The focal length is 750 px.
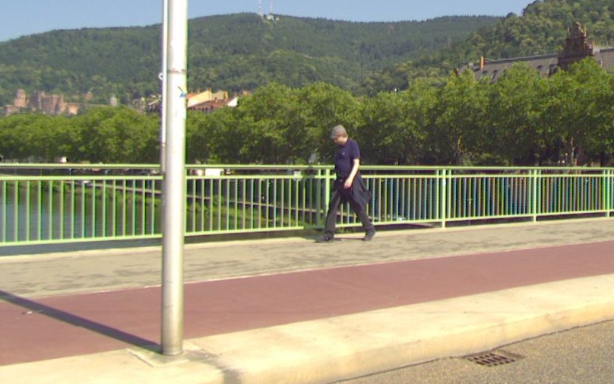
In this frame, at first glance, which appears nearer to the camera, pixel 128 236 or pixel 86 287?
pixel 86 287

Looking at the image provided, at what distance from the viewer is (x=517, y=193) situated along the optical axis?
14041 millimetres

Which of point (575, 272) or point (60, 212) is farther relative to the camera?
point (60, 212)

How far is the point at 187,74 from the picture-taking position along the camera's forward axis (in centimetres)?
519

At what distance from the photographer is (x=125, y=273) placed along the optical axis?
26.6 feet

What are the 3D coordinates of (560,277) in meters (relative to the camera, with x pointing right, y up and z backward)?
(2.78, -0.90, -8.04)

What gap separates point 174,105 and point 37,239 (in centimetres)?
496

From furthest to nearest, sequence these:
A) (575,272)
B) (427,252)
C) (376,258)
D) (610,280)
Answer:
(427,252)
(376,258)
(575,272)
(610,280)

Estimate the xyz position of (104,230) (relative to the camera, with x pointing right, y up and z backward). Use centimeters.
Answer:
(-250, -45, -982)

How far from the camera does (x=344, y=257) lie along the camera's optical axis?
9.33m

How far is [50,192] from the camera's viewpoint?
930 centimetres

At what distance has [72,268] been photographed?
8.44 metres

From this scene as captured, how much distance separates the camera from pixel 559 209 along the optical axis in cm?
1482

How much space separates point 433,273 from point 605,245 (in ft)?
13.4

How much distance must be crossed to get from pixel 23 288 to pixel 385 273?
355cm

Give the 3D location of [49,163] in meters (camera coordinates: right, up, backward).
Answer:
(-3.05, 0.34, -9.42)

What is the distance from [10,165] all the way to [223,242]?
9.26 ft

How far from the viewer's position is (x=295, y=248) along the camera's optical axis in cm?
997

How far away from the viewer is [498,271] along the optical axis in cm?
836

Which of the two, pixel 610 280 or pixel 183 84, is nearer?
pixel 183 84

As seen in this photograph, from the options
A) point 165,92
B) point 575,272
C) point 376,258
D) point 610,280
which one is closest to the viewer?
point 165,92

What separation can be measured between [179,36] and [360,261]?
4569mm

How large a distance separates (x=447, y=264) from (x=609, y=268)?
1.90 meters
